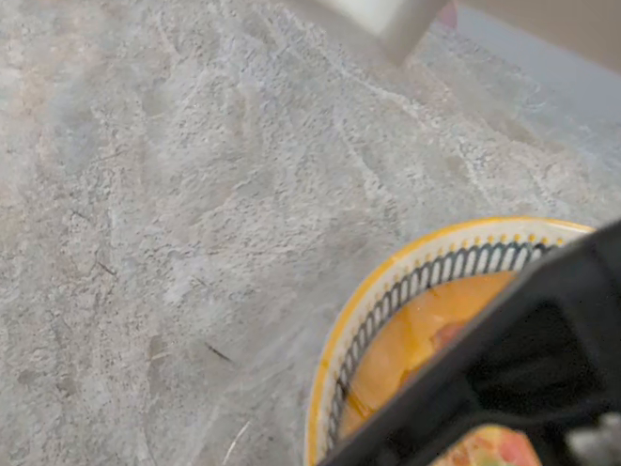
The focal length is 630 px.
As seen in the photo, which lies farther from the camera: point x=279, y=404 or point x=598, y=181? Point x=598, y=181.
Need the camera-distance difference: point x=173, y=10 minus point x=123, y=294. 9.9 centimeters.
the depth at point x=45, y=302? 19.8 centimeters.
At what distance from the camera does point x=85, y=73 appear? 26.7 centimeters.
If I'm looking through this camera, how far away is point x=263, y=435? 20.7 centimeters.
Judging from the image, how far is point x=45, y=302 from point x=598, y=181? 26.2 centimeters.
